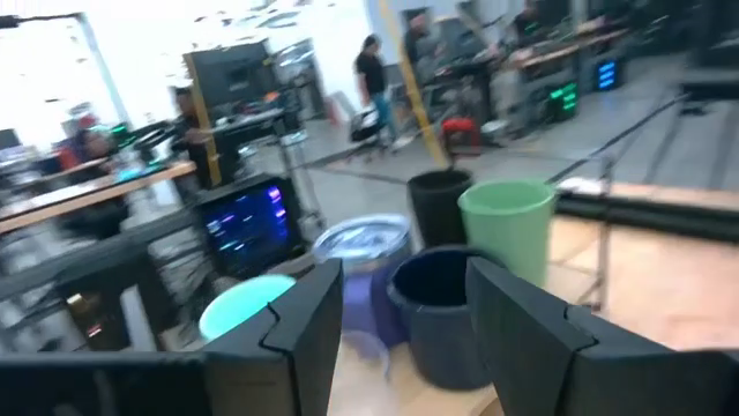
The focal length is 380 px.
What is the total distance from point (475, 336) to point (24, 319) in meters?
2.77

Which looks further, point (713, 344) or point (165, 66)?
point (165, 66)

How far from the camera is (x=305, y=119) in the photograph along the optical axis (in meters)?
4.92

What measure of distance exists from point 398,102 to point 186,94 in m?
3.30

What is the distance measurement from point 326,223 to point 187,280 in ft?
3.66

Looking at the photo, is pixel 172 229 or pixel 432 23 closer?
pixel 172 229

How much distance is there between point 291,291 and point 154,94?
421.3 centimetres

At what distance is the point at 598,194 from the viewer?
661 mm

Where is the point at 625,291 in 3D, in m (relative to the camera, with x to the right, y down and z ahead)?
(0.304, 0.096, 0.444)

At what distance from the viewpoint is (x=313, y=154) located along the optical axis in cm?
510.1

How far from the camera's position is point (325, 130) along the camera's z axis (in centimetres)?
501.7

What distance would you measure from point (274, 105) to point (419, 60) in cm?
259.1

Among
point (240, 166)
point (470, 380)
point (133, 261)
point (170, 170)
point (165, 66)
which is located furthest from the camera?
point (165, 66)

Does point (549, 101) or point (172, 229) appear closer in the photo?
point (172, 229)

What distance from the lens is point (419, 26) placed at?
4.63 m

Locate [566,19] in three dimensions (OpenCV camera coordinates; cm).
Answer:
(234.1, -232.5, 446.2)

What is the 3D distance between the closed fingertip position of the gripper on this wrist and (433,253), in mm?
247

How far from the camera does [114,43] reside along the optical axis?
3.35 m

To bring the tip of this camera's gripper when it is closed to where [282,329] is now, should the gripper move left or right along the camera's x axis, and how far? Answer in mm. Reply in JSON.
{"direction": "left", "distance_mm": 26}

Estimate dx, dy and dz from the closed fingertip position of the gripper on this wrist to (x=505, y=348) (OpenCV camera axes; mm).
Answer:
(19, 11, -28)

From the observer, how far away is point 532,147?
399.2cm

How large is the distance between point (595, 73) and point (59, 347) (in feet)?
18.98

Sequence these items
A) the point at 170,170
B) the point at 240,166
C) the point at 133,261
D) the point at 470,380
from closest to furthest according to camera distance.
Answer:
the point at 470,380 < the point at 133,261 < the point at 170,170 < the point at 240,166

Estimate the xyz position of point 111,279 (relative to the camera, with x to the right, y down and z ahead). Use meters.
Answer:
(-1.401, 0.360, 1.989)

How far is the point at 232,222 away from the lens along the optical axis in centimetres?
220.9

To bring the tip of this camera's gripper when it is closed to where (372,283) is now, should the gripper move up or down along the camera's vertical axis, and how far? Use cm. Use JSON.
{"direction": "down", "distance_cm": 4.4}

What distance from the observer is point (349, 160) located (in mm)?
5007
